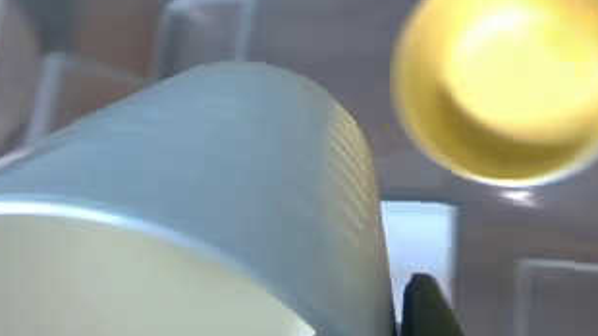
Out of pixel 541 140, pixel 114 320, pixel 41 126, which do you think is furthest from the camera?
pixel 41 126

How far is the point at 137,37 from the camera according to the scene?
46.6 cm

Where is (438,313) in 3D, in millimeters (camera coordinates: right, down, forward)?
(18, 19, 82)

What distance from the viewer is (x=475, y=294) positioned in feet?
1.180

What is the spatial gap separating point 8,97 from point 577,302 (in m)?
0.342

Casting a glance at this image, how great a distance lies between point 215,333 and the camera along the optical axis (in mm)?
145

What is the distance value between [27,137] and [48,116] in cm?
1.8

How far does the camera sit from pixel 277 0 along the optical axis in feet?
1.479

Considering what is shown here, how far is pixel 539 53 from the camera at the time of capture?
30.8 centimetres

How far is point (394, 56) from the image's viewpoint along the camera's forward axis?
40.1cm

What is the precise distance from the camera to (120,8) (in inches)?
17.56

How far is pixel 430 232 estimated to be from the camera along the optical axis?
0.376 m

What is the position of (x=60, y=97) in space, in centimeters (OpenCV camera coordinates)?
(-14.6, -4.5, 40.8)

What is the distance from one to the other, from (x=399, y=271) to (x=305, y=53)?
0.160 meters

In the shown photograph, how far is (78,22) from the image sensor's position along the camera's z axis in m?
0.412

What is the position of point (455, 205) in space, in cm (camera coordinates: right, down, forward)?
(9.5, 2.3, 37.2)

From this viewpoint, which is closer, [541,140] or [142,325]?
[142,325]

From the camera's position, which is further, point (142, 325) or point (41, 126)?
point (41, 126)

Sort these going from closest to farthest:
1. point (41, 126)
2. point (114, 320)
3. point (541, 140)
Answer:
1. point (114, 320)
2. point (541, 140)
3. point (41, 126)

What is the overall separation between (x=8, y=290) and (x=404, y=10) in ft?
1.081

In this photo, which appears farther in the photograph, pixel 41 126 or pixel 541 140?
pixel 41 126

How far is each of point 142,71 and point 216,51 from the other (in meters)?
0.058

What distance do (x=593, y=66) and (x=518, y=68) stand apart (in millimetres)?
38
